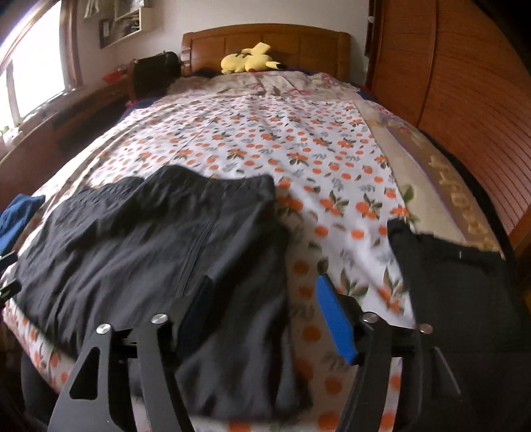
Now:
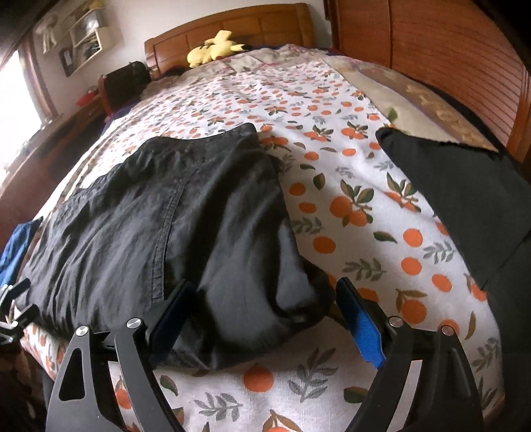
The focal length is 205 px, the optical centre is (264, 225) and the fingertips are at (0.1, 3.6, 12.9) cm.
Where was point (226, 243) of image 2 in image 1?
[232, 337]
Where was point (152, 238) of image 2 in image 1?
[164, 307]
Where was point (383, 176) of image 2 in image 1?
[381, 271]
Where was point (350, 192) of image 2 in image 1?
[347, 285]
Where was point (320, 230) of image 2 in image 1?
[311, 318]
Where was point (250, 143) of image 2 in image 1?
[266, 215]
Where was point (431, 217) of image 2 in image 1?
[410, 320]
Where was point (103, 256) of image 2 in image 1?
[113, 301]
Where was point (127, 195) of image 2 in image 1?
[138, 230]
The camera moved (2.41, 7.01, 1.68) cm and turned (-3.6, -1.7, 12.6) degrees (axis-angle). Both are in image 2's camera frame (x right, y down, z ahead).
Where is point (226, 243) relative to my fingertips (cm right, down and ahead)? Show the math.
Same point in image 1: (232, 337)
Lens distortion: too large to triangulate
Depth ≈ 13.8 cm
Right of the camera = (x - centre x) * depth / focal length = (226 - 264) * 13.8 / 205 = -2.6 cm
Down from the camera = (y - centre y) * depth / focal length = (243 - 225) * 13.8 / 205 = 1.2 cm
From the fingertips = (right, down, depth) - fingertips = (-2.6, 1.2, 13.8) - (0.1, 3.6, 12.9) = (-2.7, -2.4, 0.9) cm
If I closed now, would that point be between the fingertips? no
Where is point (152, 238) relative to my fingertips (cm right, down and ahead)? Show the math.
Same point in image 1: (164, 307)
Lens distortion: too large to triangulate
Depth ≈ 15.0 cm
Right of the camera ≈ -9.3 cm
Down from the camera ≈ 1.0 cm
From the fingertips = (right, down, depth) - fingertips = (-9.3, 1.0, 15.0) - (0.1, 3.6, 12.9) = (-9.4, -2.6, 2.1) cm
If I closed now, would that point be between the fingertips? no
